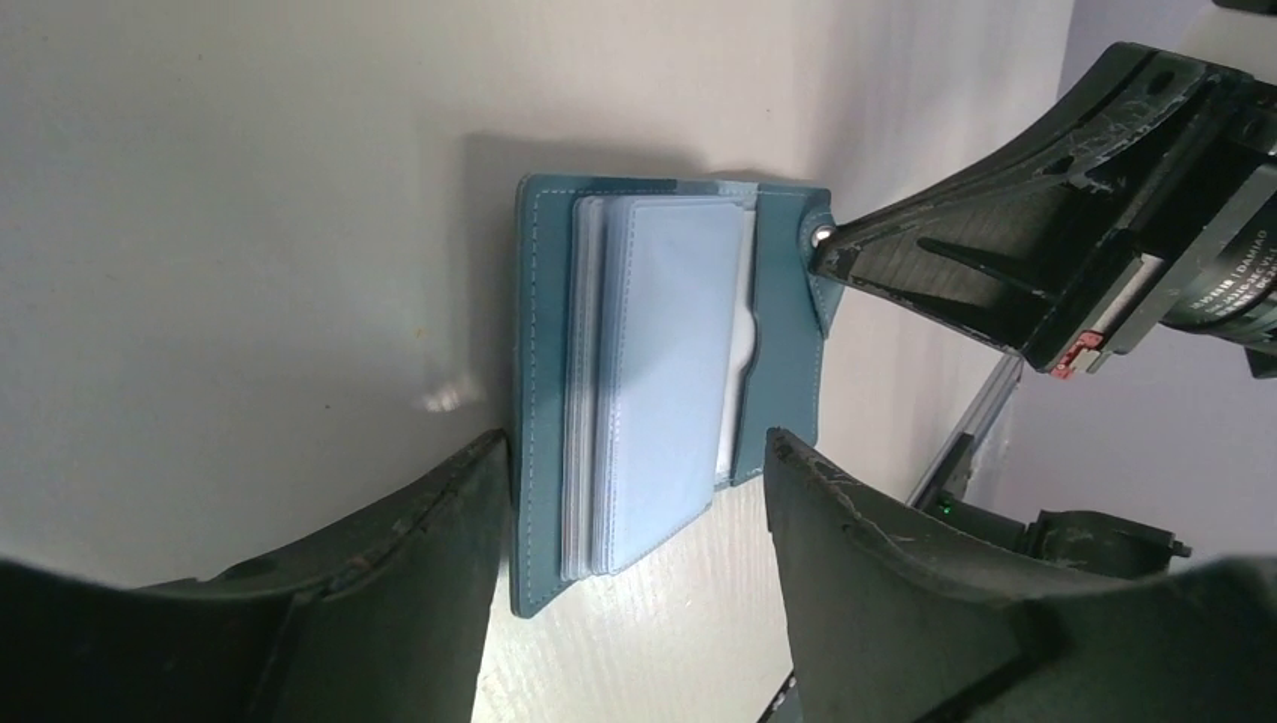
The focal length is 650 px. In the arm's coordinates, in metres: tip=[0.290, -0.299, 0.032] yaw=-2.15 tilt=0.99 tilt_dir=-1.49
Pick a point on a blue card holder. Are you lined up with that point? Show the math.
Blue card holder: pixel (791, 297)
Where the gripper would land if lowered straight down: (610, 432)
Gap right in the picture ≈ 0.106 m
Gap up in the picture ≈ 0.011 m
Picture right, in the arm's axes = (cos(yaw), sin(yaw)) = (cos(-2.15), sin(-2.15)) = (-0.547, -0.837)
Picture up, in the arm's axes = (-sin(yaw), cos(yaw)) = (0.837, -0.547)
Move = gap right · picture right + gap up · picture up = 0.106 · (-0.547, -0.837) + 0.011 · (0.837, -0.547) = (-0.049, -0.095) m
New position = tip + move = (0.290, -0.299) + (-0.049, -0.095) = (0.241, -0.394) m
Distance to move = √((-0.049)² + (-0.095)²) = 0.107 m
Lined up (within 0.02 m)? 0.107 ≥ 0.02, so no
